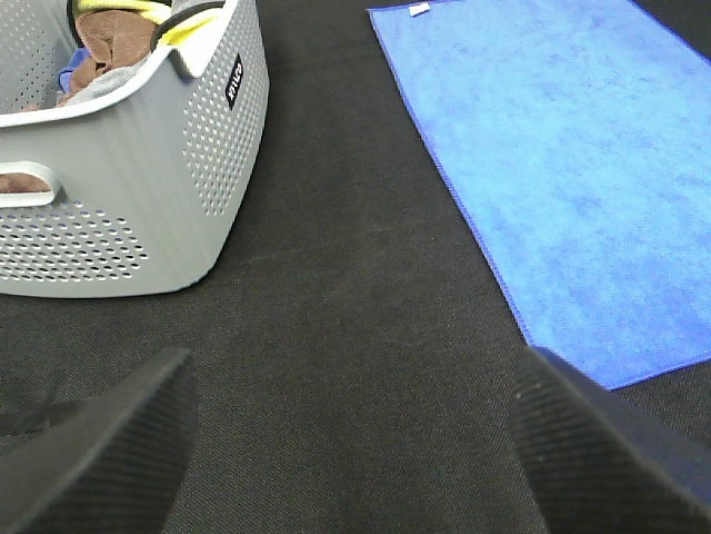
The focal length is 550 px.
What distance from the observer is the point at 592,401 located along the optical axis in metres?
0.09

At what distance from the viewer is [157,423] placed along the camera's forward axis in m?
0.10

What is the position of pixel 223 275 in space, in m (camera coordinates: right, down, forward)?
(-0.110, 0.028, 0.465)

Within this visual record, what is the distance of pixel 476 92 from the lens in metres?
0.61

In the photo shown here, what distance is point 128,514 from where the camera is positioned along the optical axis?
88 mm

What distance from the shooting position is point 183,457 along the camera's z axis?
0.11 metres

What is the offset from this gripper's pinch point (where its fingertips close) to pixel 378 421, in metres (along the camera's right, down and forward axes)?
(0.017, 0.089, 0.252)

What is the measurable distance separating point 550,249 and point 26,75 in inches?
21.54

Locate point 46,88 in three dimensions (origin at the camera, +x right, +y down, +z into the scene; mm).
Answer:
(-332, -167, 599)

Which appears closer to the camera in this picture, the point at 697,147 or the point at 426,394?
the point at 426,394

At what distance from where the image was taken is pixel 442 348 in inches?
15.97

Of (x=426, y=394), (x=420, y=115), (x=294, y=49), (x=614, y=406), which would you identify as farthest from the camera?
(x=294, y=49)

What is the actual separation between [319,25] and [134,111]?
1.518 feet

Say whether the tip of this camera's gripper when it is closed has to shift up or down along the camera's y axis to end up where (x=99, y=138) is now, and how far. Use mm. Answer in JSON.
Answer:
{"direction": "up", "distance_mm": 94}

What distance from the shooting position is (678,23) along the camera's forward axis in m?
0.67

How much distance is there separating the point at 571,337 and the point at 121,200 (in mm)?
331

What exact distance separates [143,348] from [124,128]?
0.577 feet

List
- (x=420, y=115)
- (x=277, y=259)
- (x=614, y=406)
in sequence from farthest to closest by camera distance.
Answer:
1. (x=420, y=115)
2. (x=277, y=259)
3. (x=614, y=406)

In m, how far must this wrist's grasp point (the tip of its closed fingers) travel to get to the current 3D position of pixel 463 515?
0.26

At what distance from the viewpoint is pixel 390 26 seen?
2.366ft

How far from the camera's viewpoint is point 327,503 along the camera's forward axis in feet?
1.12

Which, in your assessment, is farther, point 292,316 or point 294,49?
point 294,49

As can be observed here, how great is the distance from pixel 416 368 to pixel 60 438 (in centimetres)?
33.3

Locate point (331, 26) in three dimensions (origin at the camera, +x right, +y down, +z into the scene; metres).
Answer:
(-0.029, -0.287, 0.732)

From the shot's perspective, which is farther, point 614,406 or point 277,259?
point 277,259

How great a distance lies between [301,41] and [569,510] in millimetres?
695

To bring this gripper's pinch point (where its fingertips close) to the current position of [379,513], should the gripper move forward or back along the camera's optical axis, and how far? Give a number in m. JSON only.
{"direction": "forward", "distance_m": 0.214}
